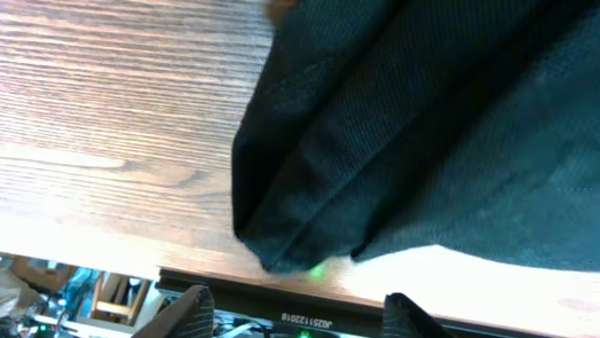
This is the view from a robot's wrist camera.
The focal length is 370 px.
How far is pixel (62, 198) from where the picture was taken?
258 mm
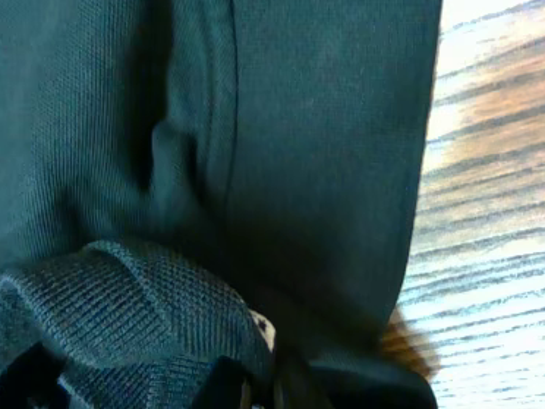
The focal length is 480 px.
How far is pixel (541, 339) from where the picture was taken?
142 mm
